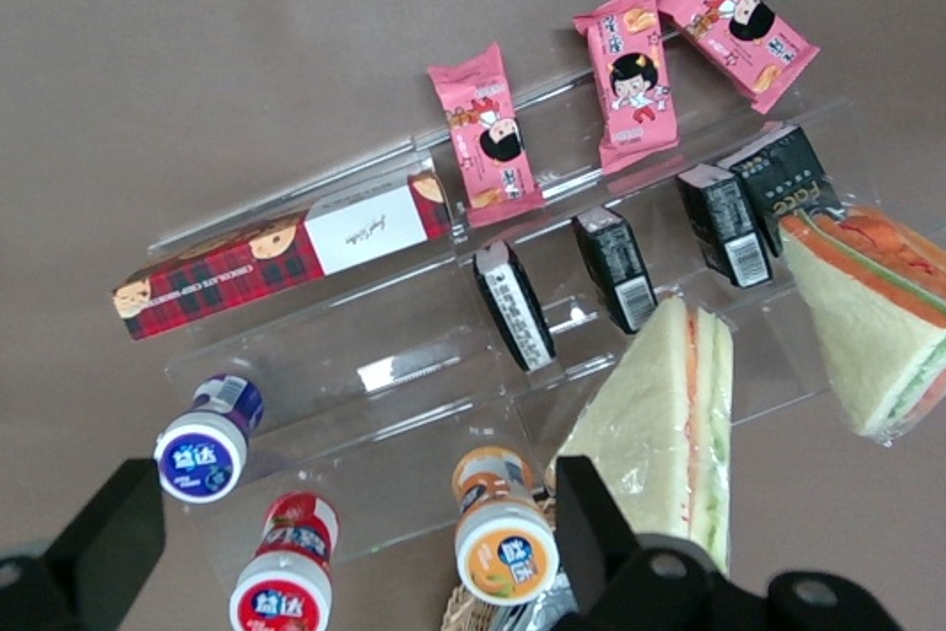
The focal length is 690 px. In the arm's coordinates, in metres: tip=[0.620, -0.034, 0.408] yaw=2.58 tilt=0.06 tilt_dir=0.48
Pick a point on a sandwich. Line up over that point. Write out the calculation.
Sandwich: at (883, 291)
Going straight down, the gripper lands at: (409, 227)
Offset right in the picture ≈ 0.244 m
Offset up in the picture ≈ -0.016 m
Picture right, in the arm's axes = (cos(yaw), sin(yaw)) = (cos(2.58), sin(2.58)) = (-0.846, 0.533)
Picture up, in the arm's axes = (-sin(yaw), cos(yaw)) = (-0.533, -0.846)
Move = offset right * picture right + offset up * picture up = 0.244 * (-0.846, 0.533) + (-0.016) * (-0.533, -0.846) = (-0.198, 0.144) m
Goal = tip + move = (0.620, -0.034) + (-0.198, 0.144) = (0.422, 0.110) m
Length of the move = sqrt((-0.198)^2 + 0.144^2) = 0.245 m
Already lined up (within 0.02 m)? 0.245 >= 0.02, so no
